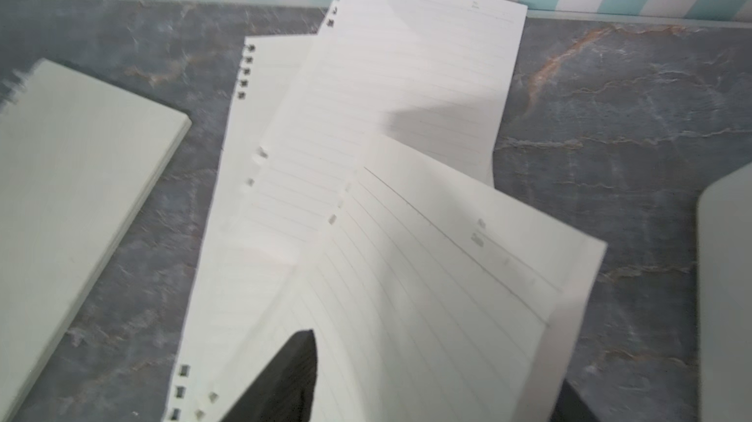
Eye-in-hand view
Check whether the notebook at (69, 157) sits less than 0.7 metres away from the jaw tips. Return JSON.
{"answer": true}
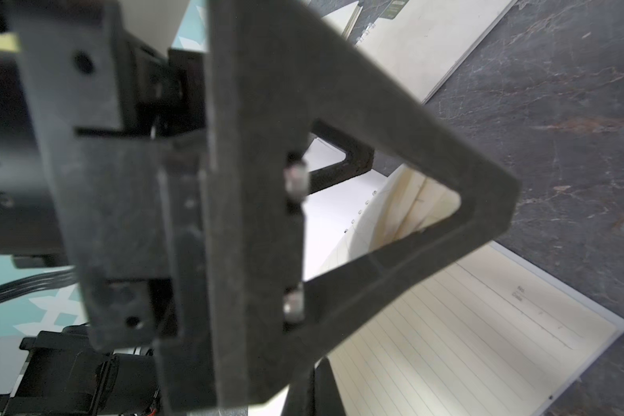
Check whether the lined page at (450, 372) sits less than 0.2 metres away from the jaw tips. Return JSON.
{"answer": true}
